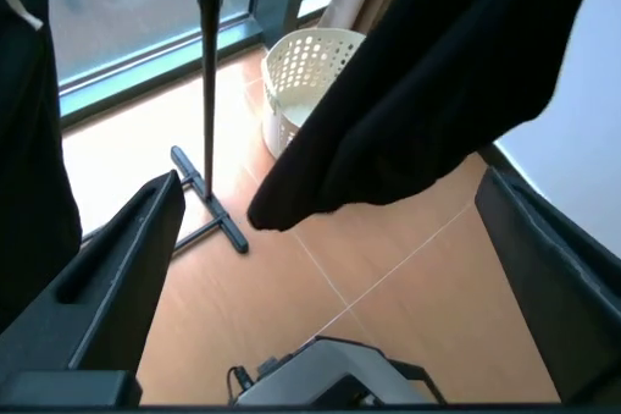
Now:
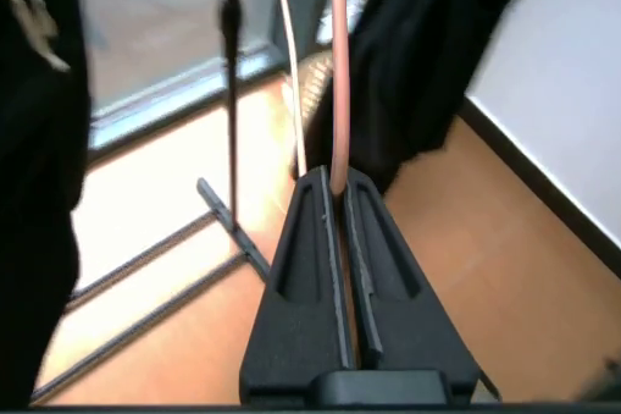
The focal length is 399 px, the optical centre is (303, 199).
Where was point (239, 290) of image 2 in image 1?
[211, 257]
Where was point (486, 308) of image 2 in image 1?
[443, 280]
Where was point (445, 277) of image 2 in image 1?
[408, 250]
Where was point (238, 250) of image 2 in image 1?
[212, 219]
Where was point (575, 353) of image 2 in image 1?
[521, 322]
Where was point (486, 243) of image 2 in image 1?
[448, 220]
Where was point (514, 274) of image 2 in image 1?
[472, 249]
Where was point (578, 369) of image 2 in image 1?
[522, 336]
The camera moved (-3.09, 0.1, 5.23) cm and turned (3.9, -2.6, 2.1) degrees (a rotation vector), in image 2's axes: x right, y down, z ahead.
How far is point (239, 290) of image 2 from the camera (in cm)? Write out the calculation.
Same point in image 1: (211, 257)
Lens distortion: small
Without the rotation = (211, 257) rotated by (-3.9, 2.6, -2.1) degrees = (232, 287)
Disparity in x = 232 − 239 = -7 px, too small to triangulate
Depth ≈ 116.7 cm
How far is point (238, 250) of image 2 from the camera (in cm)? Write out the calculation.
Same point in image 1: (212, 219)
Lens distortion: small
Without the rotation = (212, 219) rotated by (-3.9, 2.6, -2.1) degrees = (232, 249)
Disparity in x = 232 − 238 = -6 px, too small to triangulate
Depth ≈ 120.5 cm
